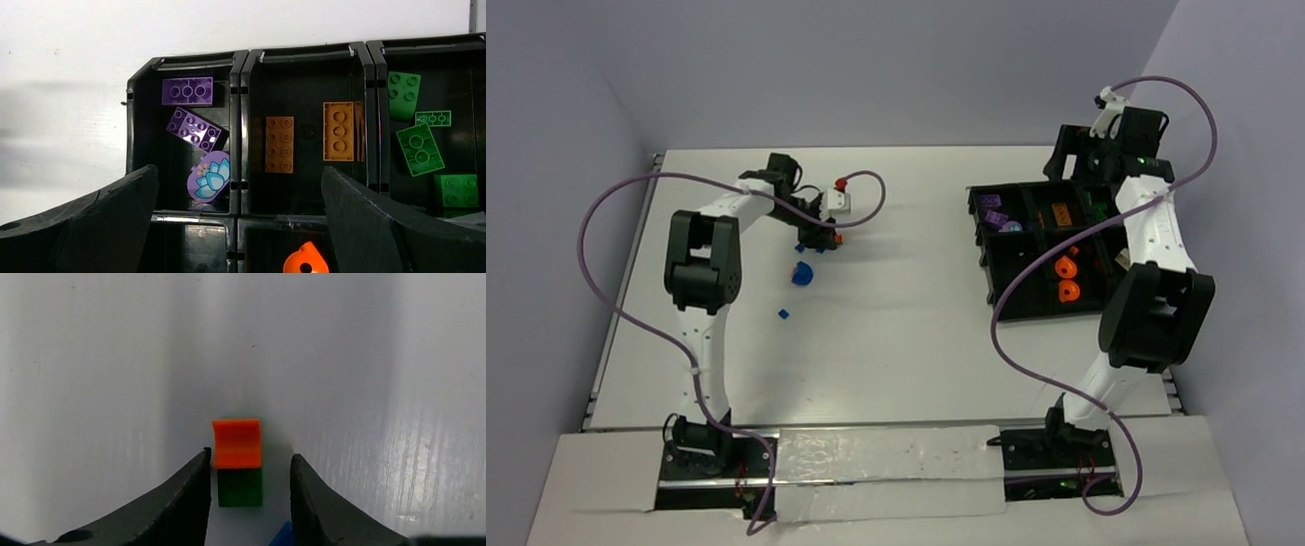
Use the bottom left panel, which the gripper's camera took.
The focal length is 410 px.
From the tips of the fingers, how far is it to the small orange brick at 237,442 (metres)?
0.013 m
